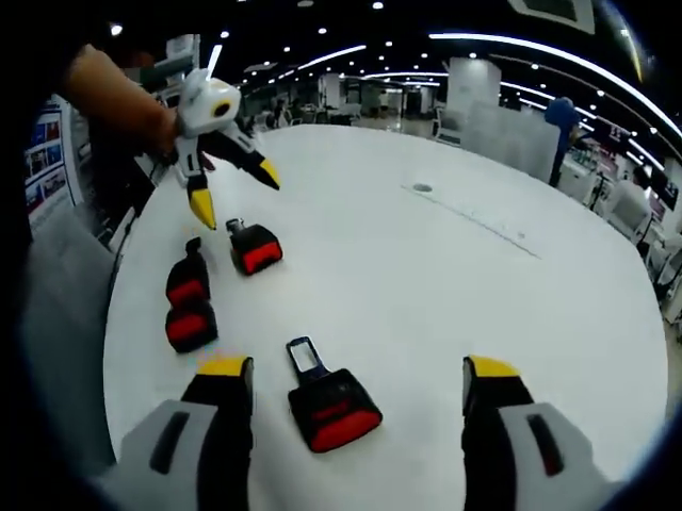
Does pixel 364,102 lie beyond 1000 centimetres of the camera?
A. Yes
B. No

B. No

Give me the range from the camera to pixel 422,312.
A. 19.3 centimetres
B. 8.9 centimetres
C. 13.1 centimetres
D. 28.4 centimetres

A. 19.3 centimetres

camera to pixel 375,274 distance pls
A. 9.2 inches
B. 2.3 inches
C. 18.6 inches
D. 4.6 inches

A. 9.2 inches

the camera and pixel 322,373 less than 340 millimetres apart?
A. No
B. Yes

B. Yes

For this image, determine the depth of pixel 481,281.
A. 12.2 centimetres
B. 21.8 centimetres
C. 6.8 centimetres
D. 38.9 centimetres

B. 21.8 centimetres

